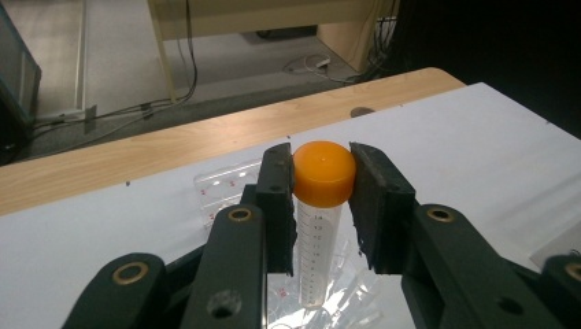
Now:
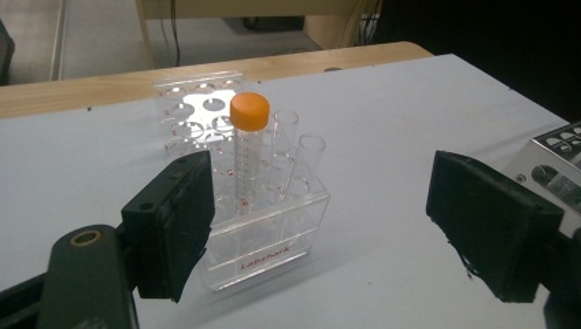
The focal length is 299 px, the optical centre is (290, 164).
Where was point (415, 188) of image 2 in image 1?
hidden
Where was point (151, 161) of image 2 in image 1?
[192, 242]
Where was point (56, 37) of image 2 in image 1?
[78, 59]
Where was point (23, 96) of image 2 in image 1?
[65, 167]
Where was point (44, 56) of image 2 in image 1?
[68, 80]
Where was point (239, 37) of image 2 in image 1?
[252, 47]
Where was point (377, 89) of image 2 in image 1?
[408, 135]
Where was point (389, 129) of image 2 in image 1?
[426, 185]
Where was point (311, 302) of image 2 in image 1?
out of view
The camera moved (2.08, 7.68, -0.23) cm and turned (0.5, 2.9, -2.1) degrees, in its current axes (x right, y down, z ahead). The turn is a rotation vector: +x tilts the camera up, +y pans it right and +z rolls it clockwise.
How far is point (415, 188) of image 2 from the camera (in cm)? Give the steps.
Same point in image 1: hidden, so can't triangulate
Estimated depth: about 30.0 cm
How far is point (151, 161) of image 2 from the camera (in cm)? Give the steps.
Same point in image 1: (192, 242)
Lens distortion: small
With the camera's turn undone = (192, 242) rotated by (-0.5, -2.9, 2.1) degrees = (172, 242)
Shift in y = 242 - 161 = 81 px
Pixels from centre = 242 - 164 = 78 px
Depth = (focal length * move down - pixels from centre * move ahead) / shift = (299 * 7.68 - 78 * (-0.23)) / 81 = (2296.32 - (-17.94)) / 81 = 2314.26 / 81 = 28.6 cm
